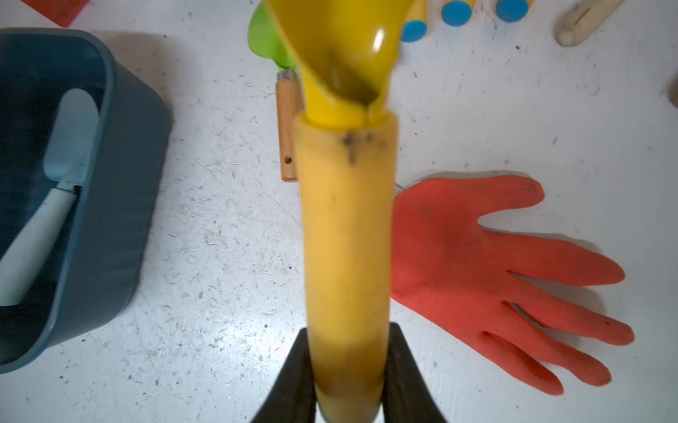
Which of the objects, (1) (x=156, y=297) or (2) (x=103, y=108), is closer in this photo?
(2) (x=103, y=108)

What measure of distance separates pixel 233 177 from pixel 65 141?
185mm

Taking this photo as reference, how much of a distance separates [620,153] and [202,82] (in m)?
0.379

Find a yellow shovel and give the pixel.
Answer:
[346, 238]

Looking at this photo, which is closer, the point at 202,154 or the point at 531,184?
the point at 531,184

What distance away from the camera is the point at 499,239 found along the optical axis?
18.4cm

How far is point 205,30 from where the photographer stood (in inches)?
9.90

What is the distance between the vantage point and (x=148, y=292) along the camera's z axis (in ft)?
0.741

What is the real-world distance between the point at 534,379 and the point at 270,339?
7.78 inches

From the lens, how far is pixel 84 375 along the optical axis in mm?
223

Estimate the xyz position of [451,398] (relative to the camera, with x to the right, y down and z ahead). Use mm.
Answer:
(82, 137, 181)

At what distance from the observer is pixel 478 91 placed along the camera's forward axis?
0.681ft

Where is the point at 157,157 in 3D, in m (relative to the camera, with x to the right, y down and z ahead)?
(-0.181, -0.044, 0.229)

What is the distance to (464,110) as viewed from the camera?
20.7 centimetres

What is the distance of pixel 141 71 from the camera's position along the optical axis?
0.256m

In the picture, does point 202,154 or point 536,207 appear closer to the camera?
point 536,207

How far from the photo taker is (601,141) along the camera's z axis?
0.191 m
